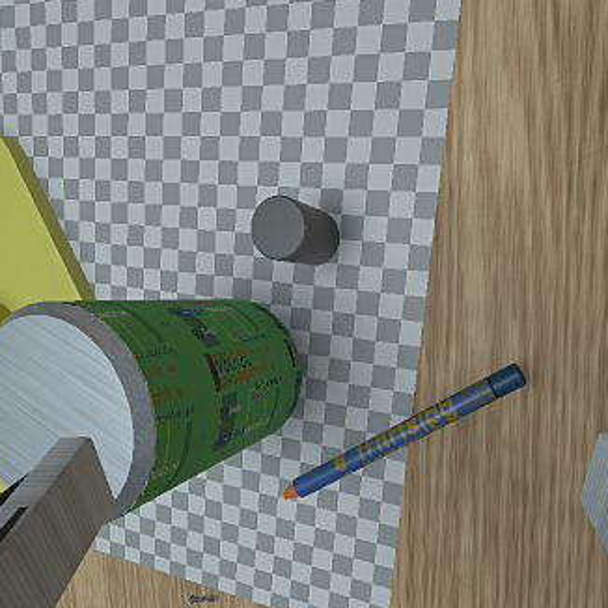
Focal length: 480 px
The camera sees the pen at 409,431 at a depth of 0.208 meters.
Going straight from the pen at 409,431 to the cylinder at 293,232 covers 0.099 meters.
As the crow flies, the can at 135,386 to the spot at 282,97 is 0.159 meters.
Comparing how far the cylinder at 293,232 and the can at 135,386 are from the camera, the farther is the cylinder.
